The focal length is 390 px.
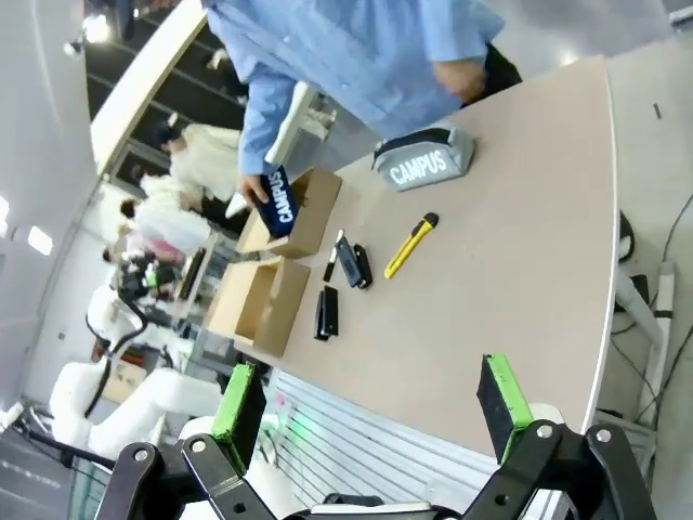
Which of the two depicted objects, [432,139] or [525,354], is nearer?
[525,354]

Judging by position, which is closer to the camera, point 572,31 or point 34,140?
point 572,31

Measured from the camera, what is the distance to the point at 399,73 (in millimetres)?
752

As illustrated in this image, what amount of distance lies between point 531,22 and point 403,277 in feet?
7.575

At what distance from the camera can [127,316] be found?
43.46 inches

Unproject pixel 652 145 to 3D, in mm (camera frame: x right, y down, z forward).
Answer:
(1175, -474, 1145)

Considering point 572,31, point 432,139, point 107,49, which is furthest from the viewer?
point 107,49

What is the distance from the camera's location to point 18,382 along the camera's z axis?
414.7 centimetres

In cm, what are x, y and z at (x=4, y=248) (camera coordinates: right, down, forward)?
(-311.7, -18.4, 262.6)

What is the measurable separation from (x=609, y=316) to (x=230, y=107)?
6.854 m

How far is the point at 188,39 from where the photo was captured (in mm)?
5513

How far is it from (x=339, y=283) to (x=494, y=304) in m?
0.433

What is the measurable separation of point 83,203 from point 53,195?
5.684 ft

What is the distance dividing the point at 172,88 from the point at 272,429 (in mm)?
6344

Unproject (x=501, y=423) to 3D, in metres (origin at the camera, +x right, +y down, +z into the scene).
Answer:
(0.046, 0.046, 0.106)

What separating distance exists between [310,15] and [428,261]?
0.509m

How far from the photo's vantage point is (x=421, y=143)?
0.654 meters

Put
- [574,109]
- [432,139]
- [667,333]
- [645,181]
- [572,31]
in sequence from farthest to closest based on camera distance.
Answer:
[572,31] > [645,181] > [667,333] > [432,139] > [574,109]

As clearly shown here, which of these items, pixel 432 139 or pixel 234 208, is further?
pixel 234 208

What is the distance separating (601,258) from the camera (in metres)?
0.386

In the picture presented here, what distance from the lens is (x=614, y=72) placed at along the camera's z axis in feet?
4.496

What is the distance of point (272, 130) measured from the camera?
939 mm

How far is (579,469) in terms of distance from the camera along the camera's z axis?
8.2 cm
